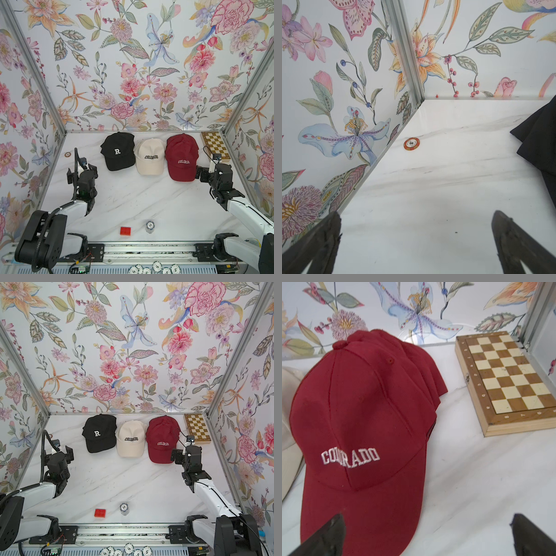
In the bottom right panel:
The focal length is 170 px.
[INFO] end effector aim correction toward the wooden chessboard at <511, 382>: 147 mm right, then 20 mm up.
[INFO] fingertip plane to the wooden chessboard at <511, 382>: 245 mm.
